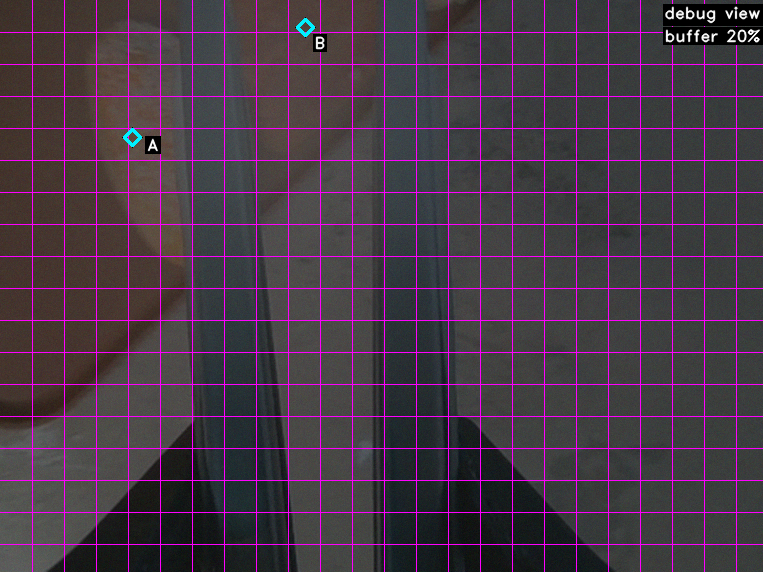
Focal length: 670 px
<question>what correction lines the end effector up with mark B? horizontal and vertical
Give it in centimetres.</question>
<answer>Shift 1.3 cm left and 1.2 cm up.</answer>
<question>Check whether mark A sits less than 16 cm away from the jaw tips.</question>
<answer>No</answer>
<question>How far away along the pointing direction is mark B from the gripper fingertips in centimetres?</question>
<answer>Approximately 24.8 cm.</answer>
